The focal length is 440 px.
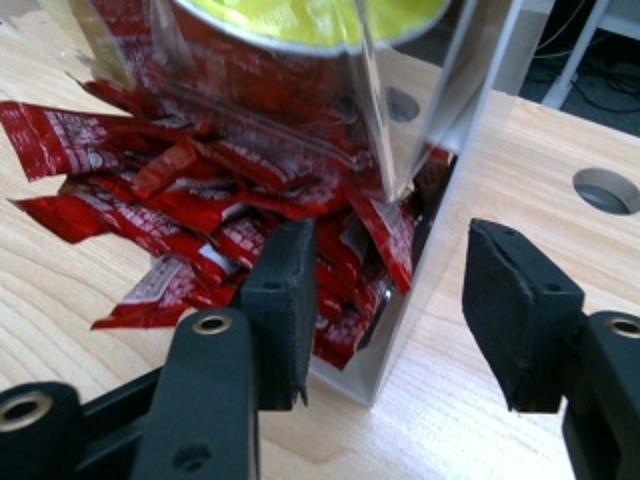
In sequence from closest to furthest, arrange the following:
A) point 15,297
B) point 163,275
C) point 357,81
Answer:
point 357,81, point 163,275, point 15,297

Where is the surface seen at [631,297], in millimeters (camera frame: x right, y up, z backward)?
(182, -34, -239)

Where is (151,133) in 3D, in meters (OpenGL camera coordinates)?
(-0.048, 0.031, -0.129)

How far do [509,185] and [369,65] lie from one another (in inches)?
10.52

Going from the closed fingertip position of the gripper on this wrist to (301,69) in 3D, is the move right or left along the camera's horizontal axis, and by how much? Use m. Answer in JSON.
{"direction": "left", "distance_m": 0.021}

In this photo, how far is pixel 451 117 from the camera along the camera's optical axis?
0.396ft

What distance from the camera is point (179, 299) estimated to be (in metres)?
0.13

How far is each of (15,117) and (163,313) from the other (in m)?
0.08

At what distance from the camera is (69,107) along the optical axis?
1.154 ft

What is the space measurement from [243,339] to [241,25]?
4.6 cm

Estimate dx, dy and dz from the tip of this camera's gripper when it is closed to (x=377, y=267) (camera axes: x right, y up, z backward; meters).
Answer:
(0.001, -0.002, -0.030)

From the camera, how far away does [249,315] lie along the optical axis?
0.245 feet

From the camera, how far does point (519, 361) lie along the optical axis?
0.251 feet

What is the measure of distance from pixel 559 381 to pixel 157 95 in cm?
11.9

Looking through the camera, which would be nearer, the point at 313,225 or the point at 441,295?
the point at 313,225

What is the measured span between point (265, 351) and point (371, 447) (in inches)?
5.45

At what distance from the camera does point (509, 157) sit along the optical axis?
32.0 centimetres

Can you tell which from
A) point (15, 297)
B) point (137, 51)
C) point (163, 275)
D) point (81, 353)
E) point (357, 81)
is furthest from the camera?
point (15, 297)

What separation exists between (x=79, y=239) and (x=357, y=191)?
91 millimetres

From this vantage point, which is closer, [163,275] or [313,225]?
[313,225]

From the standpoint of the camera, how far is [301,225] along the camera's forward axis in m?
0.11

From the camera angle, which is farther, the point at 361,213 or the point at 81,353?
the point at 81,353

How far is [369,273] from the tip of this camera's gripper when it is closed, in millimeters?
27

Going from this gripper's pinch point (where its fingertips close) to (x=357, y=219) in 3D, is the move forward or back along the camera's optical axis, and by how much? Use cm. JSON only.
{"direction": "forward", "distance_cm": 2.4}

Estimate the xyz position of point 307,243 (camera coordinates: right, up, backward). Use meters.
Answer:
(-0.002, -0.001, -0.091)

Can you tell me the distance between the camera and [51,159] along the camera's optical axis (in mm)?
140

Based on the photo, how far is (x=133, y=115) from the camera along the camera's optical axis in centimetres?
13.6
